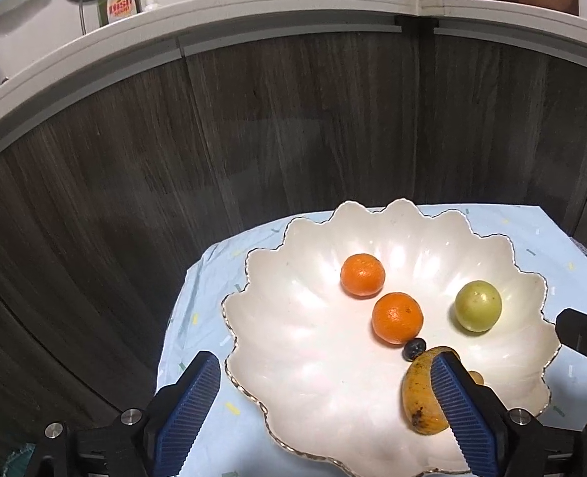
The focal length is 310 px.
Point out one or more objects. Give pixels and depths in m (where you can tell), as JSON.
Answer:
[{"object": "blueberry", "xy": [415, 348], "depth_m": 0.230}, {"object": "yellow mango", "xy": [421, 397], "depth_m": 0.181}, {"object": "white counter", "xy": [279, 4]}, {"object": "soap bottle", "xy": [118, 2]}, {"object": "green round fruit", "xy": [477, 306], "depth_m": 0.226}, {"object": "white scalloped bowl", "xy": [253, 276], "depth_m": 0.281}]

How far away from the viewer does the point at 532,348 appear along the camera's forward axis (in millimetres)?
183

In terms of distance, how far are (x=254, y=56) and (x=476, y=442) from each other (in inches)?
17.86

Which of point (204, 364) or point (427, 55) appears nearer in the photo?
point (204, 364)

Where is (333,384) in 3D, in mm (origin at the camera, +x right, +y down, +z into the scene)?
(32, 123, 235)

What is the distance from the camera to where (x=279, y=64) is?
39.5 centimetres

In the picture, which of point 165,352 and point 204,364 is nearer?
point 204,364

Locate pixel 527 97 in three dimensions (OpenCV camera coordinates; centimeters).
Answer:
(36.5, -24.5, 34.8)

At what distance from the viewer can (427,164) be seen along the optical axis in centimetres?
62.3

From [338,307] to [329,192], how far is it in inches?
11.99

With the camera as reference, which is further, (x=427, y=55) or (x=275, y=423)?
(x=427, y=55)

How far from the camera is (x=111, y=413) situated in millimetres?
498

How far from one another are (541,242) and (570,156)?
0.536 ft

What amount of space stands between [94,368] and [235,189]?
1.364 ft

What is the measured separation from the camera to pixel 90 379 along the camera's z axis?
442mm

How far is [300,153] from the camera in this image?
0.488 metres

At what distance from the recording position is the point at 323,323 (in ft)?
0.948

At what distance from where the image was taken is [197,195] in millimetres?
429
